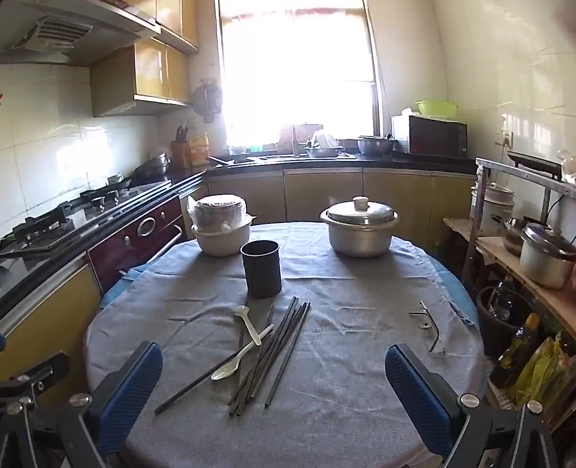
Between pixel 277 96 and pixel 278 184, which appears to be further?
pixel 277 96

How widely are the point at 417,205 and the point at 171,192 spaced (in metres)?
1.272

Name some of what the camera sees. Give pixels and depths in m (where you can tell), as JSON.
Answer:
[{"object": "lidded metal pot", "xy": [359, 227], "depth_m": 0.653}, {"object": "grey-clothed round table", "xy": [354, 376], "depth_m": 0.349}, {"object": "empty black utensil cup", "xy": [261, 268], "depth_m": 0.532}, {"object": "cluttered shelf", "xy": [509, 260]}]

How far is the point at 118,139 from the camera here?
4.514 ft

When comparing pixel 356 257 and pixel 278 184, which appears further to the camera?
pixel 278 184

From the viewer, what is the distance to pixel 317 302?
1.742ft

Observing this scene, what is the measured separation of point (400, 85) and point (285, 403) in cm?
207.7

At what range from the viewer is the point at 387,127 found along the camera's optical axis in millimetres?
1790

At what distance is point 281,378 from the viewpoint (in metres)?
0.354

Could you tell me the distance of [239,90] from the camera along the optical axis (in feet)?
5.995

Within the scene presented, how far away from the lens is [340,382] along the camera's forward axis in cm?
34.0

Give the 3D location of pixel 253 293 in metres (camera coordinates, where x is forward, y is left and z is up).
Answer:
(0.559, 0.072, -0.127)

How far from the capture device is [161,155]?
5.162 feet

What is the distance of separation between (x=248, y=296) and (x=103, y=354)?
33.3 centimetres

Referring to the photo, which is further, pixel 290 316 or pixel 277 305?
pixel 277 305

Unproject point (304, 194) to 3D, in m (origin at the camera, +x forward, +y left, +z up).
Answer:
(1.447, -0.088, 0.215)

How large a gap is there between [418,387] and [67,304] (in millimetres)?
694

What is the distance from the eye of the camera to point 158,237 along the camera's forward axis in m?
0.914
